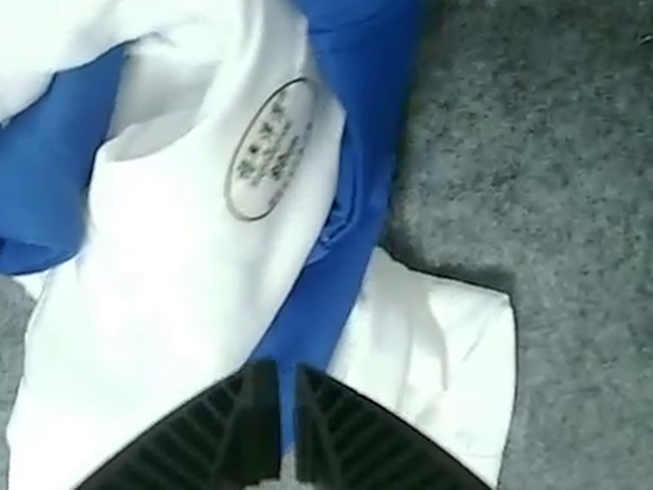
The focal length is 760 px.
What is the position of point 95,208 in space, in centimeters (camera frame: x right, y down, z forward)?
(-5.2, -0.8, 17.1)

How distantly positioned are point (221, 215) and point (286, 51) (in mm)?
37

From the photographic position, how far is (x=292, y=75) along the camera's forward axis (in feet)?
0.532

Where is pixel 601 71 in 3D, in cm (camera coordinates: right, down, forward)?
(7.8, -4.9, 21.9)

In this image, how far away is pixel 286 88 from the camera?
161 millimetres

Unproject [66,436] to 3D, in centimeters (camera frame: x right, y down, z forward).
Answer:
(-6.5, 4.8, 19.0)

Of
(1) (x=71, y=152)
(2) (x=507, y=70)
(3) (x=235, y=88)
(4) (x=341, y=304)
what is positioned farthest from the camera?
(2) (x=507, y=70)

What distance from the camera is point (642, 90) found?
0.716 ft

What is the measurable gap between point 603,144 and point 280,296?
10.9 cm

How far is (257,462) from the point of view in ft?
0.389

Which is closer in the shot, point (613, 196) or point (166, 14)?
point (166, 14)

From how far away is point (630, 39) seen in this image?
21.6 centimetres

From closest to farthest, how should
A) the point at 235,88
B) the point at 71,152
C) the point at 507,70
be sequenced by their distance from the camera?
the point at 235,88, the point at 71,152, the point at 507,70

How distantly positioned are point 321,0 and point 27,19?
0.207ft

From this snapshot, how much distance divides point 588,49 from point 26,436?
7.37 inches

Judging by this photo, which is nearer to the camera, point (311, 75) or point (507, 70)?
point (311, 75)

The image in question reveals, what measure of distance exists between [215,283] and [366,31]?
0.064 m

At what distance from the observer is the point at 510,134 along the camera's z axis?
22.5cm

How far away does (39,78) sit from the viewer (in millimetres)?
173

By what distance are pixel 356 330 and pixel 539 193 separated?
0.070m

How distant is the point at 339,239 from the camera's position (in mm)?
187

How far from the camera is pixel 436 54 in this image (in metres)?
0.223

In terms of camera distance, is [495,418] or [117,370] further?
[495,418]
